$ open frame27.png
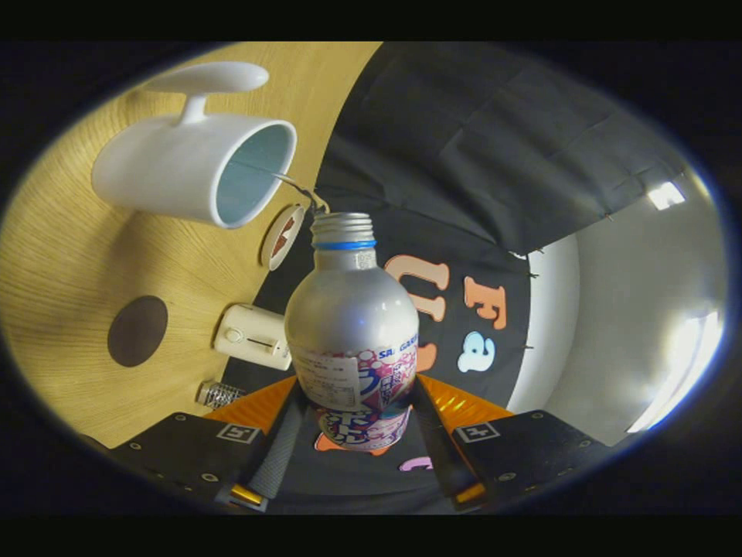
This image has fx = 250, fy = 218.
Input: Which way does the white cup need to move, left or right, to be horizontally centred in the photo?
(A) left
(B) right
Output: B
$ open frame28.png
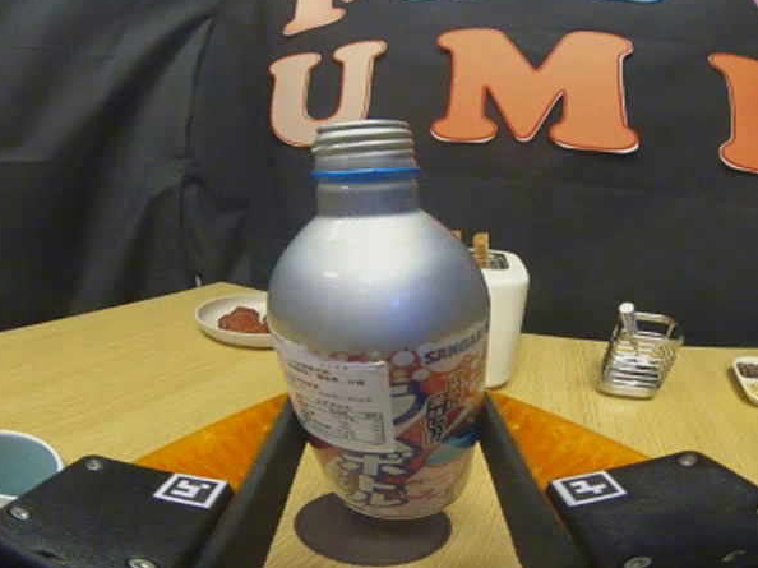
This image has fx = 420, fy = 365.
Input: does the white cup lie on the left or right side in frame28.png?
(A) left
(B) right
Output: B
